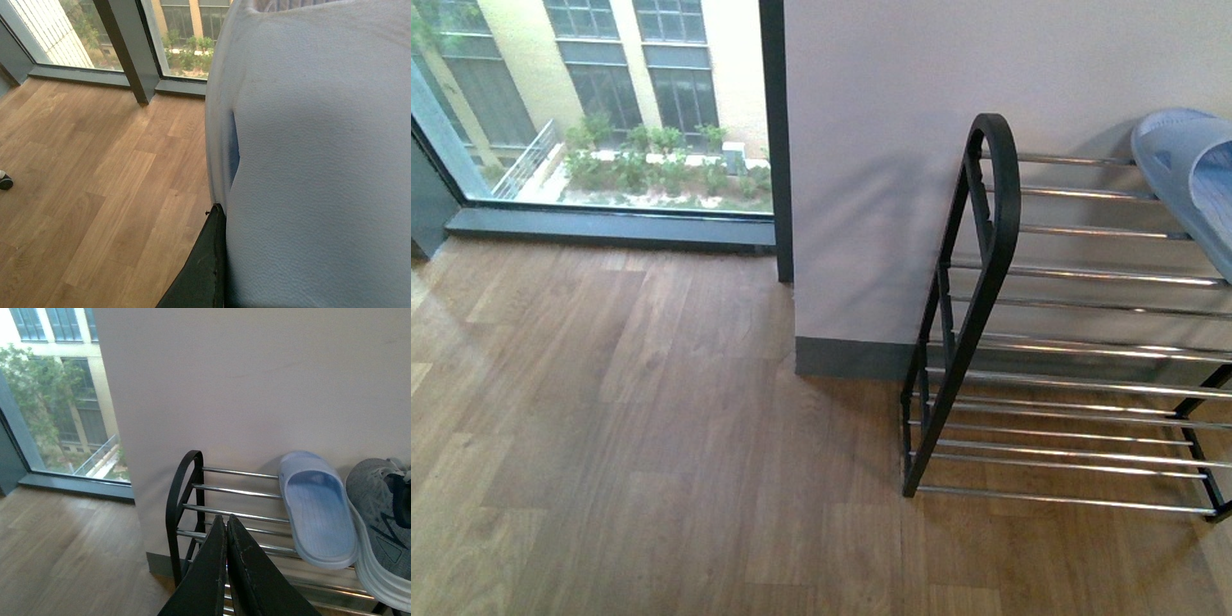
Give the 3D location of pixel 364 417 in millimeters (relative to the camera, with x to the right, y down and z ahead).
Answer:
(279, -84, 446)

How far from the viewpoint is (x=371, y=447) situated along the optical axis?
47.1cm

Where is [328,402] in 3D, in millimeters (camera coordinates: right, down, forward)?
(214, -110, 446)

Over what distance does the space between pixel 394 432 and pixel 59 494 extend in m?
1.415

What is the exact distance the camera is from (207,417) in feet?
1.669

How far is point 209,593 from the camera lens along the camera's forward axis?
0.061 meters

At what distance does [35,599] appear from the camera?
859 mm

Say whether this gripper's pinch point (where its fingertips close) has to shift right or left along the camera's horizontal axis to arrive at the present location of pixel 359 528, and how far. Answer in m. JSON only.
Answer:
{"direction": "right", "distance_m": 0.198}

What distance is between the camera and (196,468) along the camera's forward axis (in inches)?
19.93

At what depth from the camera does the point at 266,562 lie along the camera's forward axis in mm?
72

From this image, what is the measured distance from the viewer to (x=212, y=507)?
63.3 cm

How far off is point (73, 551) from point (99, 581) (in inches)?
8.09

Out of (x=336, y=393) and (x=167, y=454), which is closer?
(x=336, y=393)

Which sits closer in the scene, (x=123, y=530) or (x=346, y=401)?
(x=346, y=401)

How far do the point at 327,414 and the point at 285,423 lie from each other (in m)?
0.073

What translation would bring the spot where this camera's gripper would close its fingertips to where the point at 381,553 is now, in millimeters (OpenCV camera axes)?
(196, 81, 194)

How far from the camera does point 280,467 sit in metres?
0.471

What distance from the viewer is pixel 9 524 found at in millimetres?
1147

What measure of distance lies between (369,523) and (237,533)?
0.320 meters

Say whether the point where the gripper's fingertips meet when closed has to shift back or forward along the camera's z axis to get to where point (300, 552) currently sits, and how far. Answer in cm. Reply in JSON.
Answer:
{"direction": "forward", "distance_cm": 24.5}

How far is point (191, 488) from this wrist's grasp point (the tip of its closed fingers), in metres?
0.392

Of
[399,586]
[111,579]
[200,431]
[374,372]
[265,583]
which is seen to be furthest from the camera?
[111,579]

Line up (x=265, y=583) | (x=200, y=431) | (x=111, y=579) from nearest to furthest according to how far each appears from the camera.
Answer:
(x=265, y=583) < (x=200, y=431) < (x=111, y=579)

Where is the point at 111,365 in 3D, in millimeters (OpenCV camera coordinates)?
(-182, -193, 491)

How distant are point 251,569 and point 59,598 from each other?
1031mm

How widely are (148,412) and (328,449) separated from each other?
0.365 metres

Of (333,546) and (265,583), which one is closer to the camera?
(265,583)
